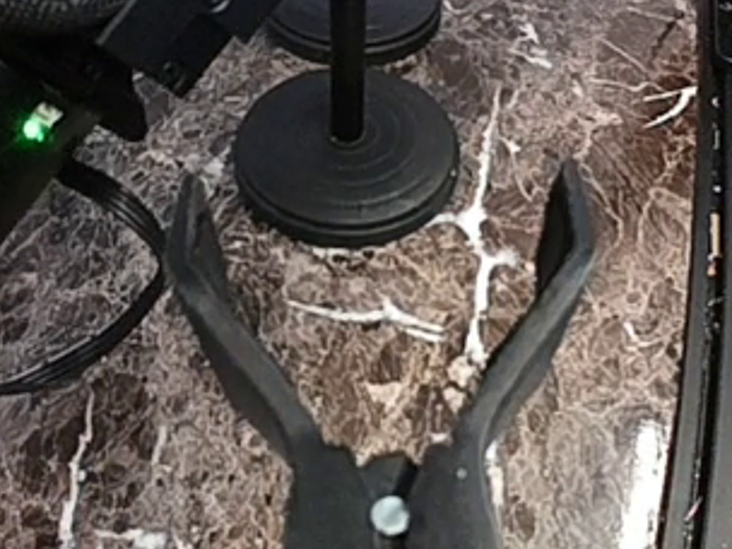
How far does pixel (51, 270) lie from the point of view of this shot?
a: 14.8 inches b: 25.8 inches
a
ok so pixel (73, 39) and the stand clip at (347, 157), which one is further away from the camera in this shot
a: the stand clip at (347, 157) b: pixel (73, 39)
a
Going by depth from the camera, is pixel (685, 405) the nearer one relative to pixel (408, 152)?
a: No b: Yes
b
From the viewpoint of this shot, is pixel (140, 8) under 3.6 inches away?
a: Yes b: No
b
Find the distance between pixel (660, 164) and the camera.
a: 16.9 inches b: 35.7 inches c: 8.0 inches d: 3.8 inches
a
